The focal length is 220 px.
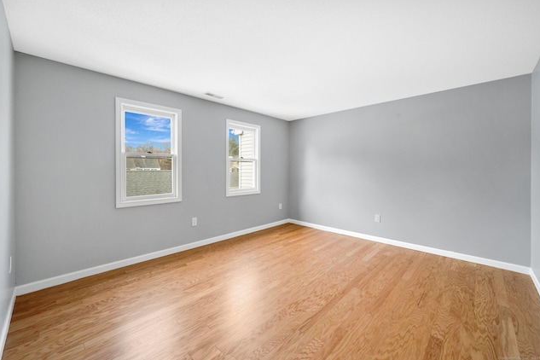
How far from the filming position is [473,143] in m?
3.09

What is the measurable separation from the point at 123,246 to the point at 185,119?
199 centimetres

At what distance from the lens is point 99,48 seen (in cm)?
218

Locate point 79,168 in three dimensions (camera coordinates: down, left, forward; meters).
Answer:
(-0.13, 2.19, 2.58)

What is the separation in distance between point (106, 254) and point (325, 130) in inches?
166

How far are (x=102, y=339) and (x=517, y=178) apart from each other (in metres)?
4.65

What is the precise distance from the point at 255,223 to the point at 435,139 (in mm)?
3418

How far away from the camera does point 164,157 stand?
3359mm

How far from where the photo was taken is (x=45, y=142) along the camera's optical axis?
2373 mm

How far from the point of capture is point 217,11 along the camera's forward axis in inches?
66.0

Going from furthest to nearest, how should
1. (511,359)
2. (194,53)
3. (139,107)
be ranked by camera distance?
1. (139,107)
2. (194,53)
3. (511,359)

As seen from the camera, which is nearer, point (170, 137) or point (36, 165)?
point (36, 165)

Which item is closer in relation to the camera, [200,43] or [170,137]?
[200,43]

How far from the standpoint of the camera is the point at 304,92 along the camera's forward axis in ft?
11.2

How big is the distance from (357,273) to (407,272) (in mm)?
633

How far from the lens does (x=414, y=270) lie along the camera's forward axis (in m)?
2.83

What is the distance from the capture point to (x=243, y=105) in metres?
4.10

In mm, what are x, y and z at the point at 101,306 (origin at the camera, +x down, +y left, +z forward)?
(1160, 1548, 2054)

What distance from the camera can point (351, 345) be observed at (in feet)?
5.30

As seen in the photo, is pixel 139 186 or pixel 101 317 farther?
pixel 139 186

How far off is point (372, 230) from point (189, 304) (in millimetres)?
3260

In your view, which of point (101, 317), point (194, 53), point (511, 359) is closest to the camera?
point (511, 359)

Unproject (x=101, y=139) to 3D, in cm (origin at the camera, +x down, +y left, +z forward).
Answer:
(-49, 205, 273)
